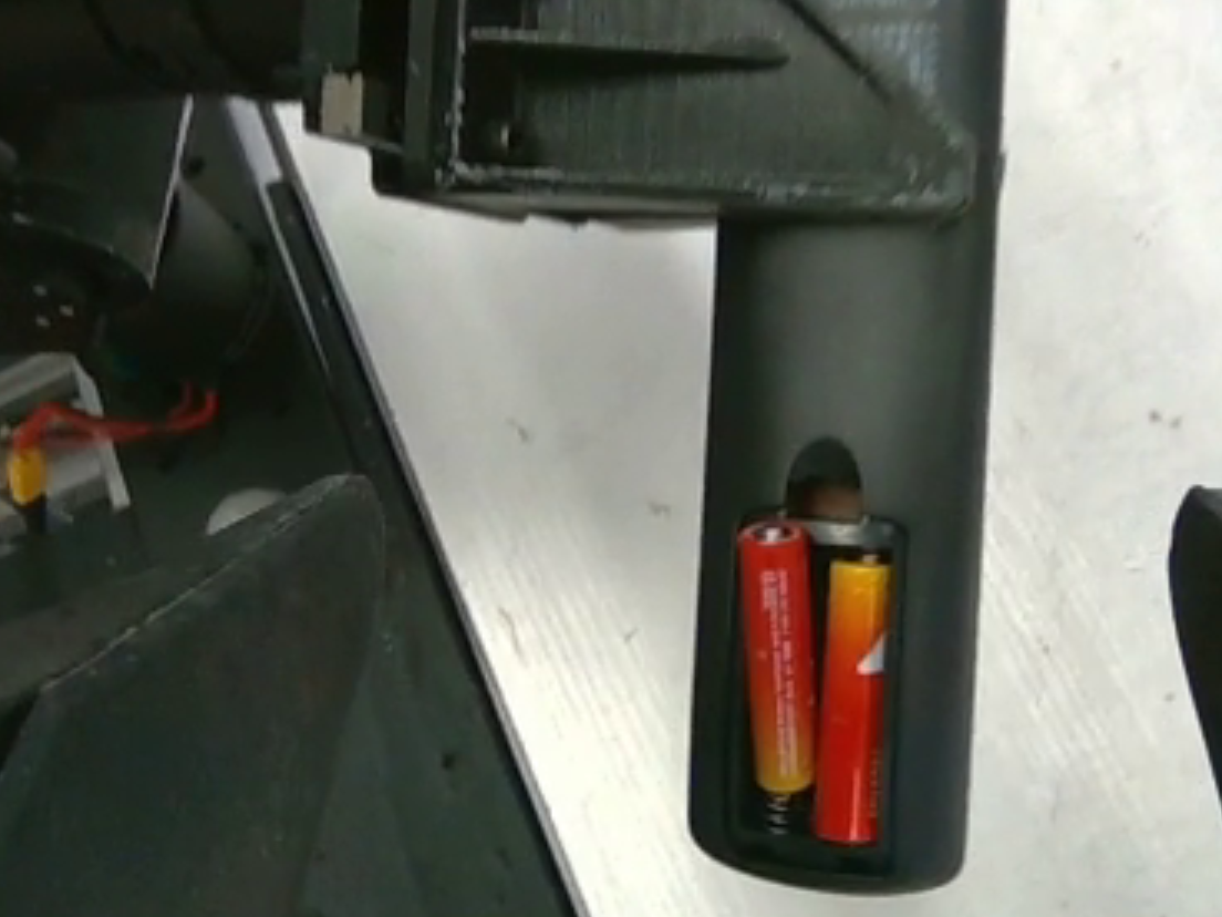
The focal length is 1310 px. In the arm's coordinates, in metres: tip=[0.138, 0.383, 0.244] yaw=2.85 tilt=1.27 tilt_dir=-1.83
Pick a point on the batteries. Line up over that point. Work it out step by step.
Batteries: pixel (815, 682)
Where the gripper would land: (813, 618)
Error right in the picture ≈ -0.001 m
Error up in the picture ≈ -0.009 m
Picture right, in the arm's axes = (cos(yaw), sin(yaw)) = (cos(2.85), sin(2.85)) = (-0.958, 0.287)
Picture up, in the arm's axes = (-sin(yaw), cos(yaw)) = (-0.287, -0.958)
Move = error right · picture right + error up · picture up = -0.001 · (-0.958, 0.287) + (-0.009) · (-0.287, -0.958) = (0.004, 0.008) m
Goal = tip + move = (0.138, 0.383) + (0.004, 0.008) = (0.142, 0.391) m
Distance to move = √(0.004² + 0.008²) = 0.009 m
Lined up to begin with (within 0.02 m)? 0.009 < 0.02, so yes
